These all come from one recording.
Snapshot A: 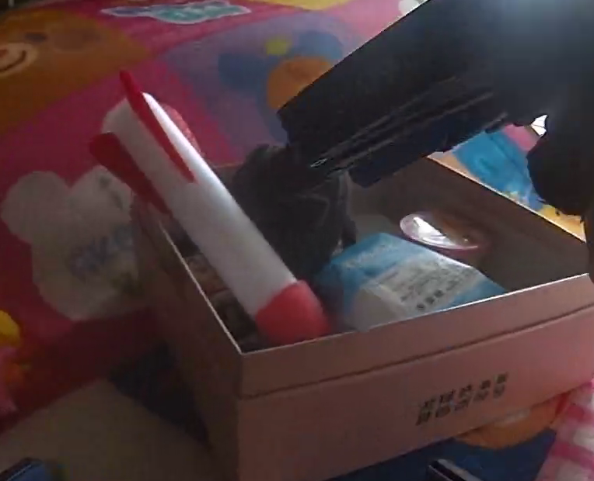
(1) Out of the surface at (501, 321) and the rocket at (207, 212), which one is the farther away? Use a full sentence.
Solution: For the surface at (501, 321) versus the rocket at (207, 212), the deeper object is the rocket at (207, 212).
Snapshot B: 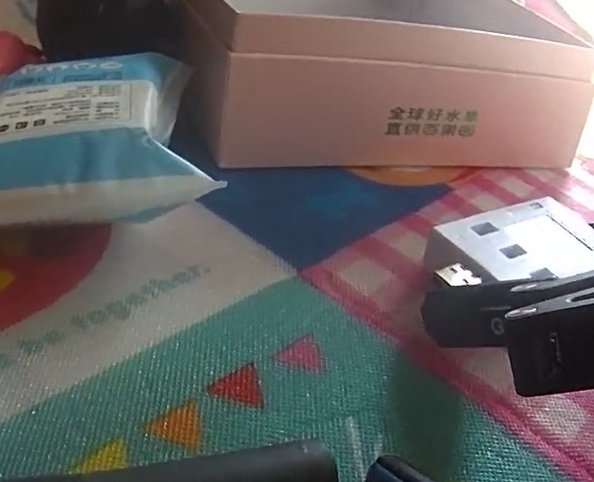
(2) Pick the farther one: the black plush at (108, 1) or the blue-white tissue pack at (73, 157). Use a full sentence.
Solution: Given the black plush at (108, 1) and the blue-white tissue pack at (73, 157), the farther one from the lens is the black plush.
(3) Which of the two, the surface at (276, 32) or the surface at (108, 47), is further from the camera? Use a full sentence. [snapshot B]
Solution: Of the two, the surface at (276, 32) and the surface at (108, 47), the farther is the surface at (108, 47).
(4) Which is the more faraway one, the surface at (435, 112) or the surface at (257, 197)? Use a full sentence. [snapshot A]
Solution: Of the surface at (435, 112) and the surface at (257, 197), the one farther from the camera is the surface at (257, 197).
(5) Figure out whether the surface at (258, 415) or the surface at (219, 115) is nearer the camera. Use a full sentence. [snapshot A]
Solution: Weighing the surface at (219, 115) against the surface at (258, 415) for camera distance, the nearer is the surface at (258, 415).
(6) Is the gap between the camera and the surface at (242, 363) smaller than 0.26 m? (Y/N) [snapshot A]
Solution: Y
